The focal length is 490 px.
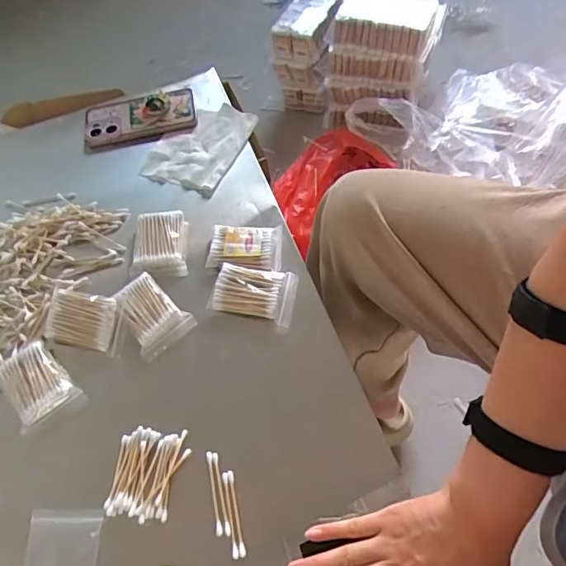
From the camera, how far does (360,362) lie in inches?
28.21

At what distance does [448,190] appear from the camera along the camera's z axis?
0.482 m

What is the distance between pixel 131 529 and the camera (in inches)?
17.35

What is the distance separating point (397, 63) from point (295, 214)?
1.298 ft

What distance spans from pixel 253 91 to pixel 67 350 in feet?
3.191

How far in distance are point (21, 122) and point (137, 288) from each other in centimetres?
86.2

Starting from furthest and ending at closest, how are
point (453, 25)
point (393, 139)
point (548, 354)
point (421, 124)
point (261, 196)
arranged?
point (453, 25) > point (393, 139) > point (421, 124) > point (261, 196) > point (548, 354)

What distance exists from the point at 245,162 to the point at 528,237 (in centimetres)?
37.2

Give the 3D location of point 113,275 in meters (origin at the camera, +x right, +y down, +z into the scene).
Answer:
(-0.204, -0.009, 0.591)

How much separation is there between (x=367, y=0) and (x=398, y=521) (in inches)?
42.09

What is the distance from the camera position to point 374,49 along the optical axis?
1.036 metres

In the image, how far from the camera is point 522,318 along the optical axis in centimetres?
31.8

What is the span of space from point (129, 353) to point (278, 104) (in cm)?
97.3

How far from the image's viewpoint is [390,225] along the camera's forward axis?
0.481m

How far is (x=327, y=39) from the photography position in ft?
3.446

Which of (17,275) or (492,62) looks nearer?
(17,275)

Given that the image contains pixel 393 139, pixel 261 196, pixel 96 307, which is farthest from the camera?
pixel 393 139

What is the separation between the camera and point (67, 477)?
46.7 cm

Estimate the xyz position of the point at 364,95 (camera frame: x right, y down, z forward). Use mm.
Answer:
(187, -432, 1133)

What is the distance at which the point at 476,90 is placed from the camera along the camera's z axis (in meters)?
1.046

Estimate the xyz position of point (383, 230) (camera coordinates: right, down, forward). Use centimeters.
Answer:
(9.9, -5.2, 48.4)

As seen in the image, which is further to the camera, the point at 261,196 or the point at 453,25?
the point at 453,25
